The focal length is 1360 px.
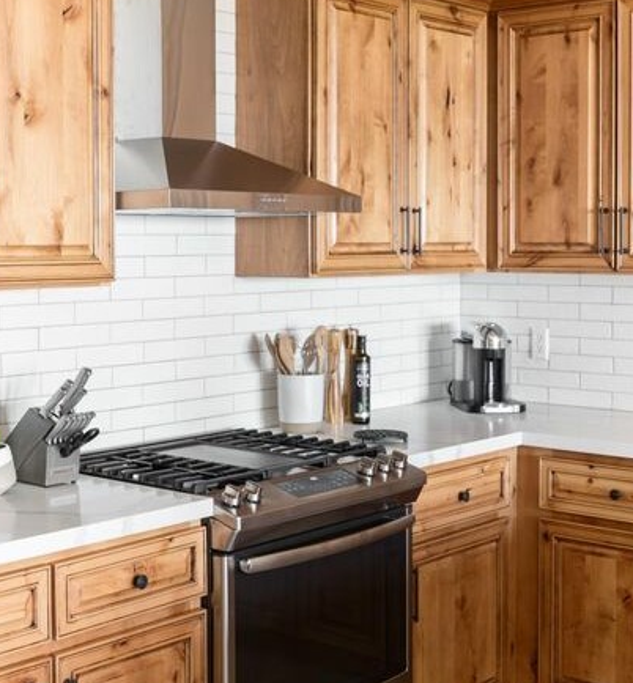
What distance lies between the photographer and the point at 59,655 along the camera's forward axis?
294 centimetres

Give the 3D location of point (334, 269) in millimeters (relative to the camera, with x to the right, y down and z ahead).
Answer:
(55, -220, 4187)

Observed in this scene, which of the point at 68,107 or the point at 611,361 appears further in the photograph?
the point at 611,361

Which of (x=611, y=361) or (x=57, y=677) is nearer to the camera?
(x=57, y=677)

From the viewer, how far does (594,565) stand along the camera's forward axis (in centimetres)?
430

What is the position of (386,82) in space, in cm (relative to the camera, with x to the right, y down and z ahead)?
(22, -81, 431)

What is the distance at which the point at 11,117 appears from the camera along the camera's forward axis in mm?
3164

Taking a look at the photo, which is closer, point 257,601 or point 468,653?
point 257,601

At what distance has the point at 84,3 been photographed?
333cm

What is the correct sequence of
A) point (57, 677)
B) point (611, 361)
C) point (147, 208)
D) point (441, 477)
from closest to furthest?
point (57, 677) → point (147, 208) → point (441, 477) → point (611, 361)

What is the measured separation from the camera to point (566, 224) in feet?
15.2

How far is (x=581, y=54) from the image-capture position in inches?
180

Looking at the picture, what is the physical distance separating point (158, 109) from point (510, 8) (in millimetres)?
1586

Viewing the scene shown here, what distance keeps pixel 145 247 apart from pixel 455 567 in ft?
4.48

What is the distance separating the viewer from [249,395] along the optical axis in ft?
14.4

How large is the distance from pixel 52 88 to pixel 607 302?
94.4 inches

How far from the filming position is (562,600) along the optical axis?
4379mm

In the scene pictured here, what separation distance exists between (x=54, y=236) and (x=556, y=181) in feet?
6.63

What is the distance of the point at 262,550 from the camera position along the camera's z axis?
3.32 m

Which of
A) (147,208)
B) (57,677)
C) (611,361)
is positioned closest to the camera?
(57,677)

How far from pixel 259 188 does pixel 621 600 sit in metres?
1.74

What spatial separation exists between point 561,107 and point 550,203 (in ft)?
1.06

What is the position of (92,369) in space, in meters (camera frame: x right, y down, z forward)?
(-0.64, 0.08, 3.87)
